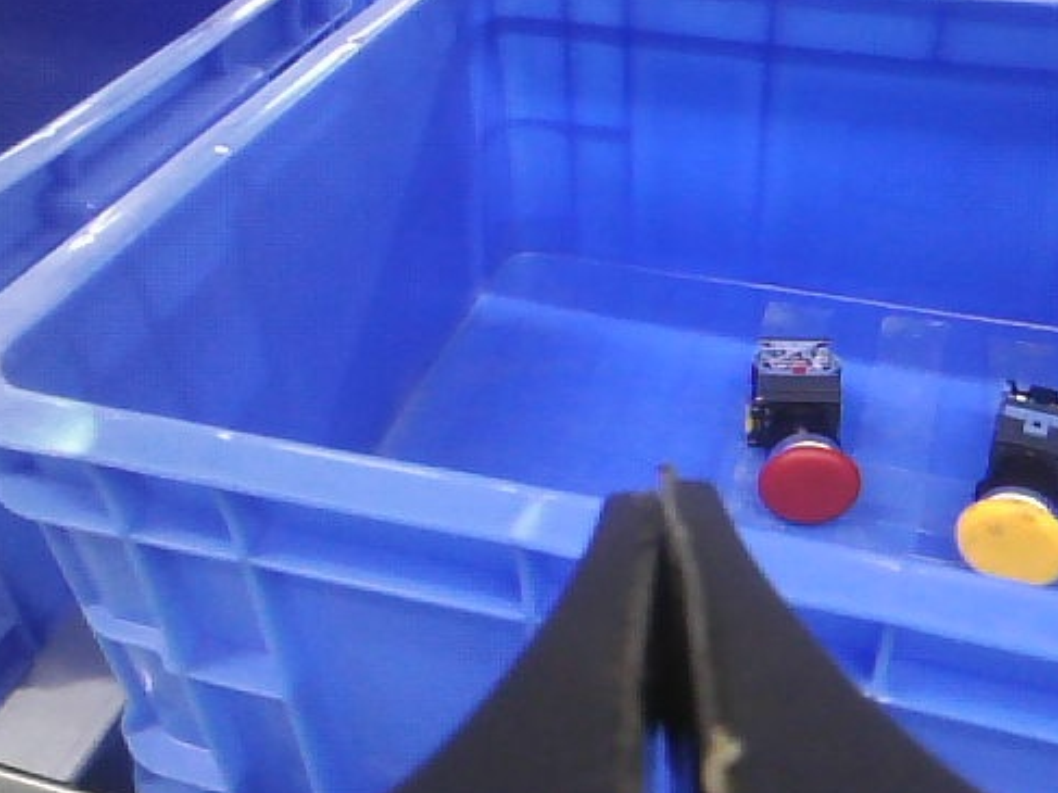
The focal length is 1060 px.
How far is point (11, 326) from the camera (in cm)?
23.7
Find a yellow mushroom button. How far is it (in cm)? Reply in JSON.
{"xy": [1011, 537], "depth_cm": 35.4}
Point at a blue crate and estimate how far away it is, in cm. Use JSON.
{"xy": [316, 420], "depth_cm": 36.9}
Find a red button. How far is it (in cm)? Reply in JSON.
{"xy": [809, 479], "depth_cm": 37.9}
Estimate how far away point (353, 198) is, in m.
0.376
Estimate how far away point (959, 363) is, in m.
0.460
